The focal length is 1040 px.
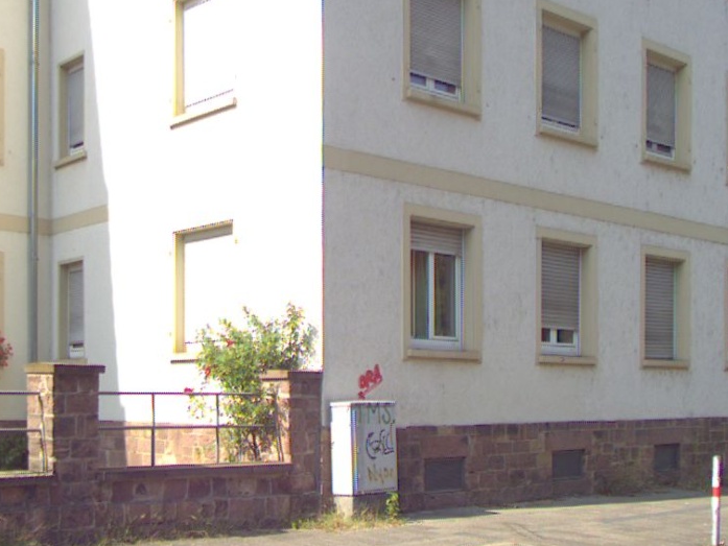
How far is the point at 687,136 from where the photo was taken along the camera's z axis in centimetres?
1781

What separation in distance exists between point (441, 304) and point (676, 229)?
4.67 m

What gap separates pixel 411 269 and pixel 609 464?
4884mm

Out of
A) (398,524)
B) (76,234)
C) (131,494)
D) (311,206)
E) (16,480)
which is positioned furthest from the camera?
(76,234)

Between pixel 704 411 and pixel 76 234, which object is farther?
pixel 704 411

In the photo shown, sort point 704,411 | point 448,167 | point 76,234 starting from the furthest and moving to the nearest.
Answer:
point 704,411 > point 76,234 > point 448,167

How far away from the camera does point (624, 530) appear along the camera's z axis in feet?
37.9

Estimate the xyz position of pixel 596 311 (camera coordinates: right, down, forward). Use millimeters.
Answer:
(3230, 558, 15574)

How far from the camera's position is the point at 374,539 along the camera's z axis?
396 inches

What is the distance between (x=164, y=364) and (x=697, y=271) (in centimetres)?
888

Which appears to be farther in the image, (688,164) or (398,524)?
(688,164)

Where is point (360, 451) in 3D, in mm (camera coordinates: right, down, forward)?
(-38, 1862, 11300)

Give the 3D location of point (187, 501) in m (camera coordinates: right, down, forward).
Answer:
(-1.71, 2.14, 9.89)

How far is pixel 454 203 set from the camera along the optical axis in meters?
13.4

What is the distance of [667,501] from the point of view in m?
14.4

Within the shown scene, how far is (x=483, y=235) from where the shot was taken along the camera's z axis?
45.2 ft

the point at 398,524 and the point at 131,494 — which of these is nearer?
the point at 131,494

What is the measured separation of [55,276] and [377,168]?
19.5ft

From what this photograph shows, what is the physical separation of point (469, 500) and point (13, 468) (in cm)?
626

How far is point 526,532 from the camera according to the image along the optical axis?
1089 cm

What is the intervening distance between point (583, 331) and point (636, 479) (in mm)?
2214

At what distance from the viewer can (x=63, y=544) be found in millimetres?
8799

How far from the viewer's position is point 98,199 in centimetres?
1484
